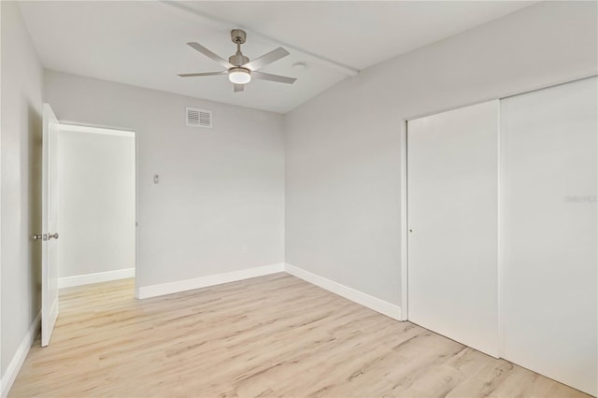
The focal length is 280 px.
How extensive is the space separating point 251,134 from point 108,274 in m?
3.17

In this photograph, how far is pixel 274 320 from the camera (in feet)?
9.96

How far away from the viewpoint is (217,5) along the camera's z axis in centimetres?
219

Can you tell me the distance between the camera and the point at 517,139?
2.24 metres

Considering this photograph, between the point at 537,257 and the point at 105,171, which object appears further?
the point at 105,171

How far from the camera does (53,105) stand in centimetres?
316

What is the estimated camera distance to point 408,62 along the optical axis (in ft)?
9.59

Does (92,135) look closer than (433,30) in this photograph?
No

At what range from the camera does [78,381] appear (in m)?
2.05

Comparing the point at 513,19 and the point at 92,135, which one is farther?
the point at 92,135

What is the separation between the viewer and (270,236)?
4.78 metres

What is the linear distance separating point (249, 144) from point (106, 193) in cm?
239

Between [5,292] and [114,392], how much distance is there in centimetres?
101

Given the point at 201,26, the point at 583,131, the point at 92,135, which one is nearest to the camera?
the point at 583,131

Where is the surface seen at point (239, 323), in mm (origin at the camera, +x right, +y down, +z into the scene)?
(-624, 1312, 2967)

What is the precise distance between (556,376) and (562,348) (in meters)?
0.22

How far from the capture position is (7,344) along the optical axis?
195cm

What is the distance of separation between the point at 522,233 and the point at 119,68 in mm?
4235

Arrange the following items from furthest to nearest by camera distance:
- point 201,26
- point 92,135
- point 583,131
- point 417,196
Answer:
point 92,135, point 417,196, point 201,26, point 583,131

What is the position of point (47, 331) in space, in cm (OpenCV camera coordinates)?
(-223, 117, 250)

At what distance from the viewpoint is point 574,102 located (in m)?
1.98

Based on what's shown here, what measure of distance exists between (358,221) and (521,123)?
1.87 meters

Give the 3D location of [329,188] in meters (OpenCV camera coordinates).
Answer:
(0.43, -0.15, 3.99)
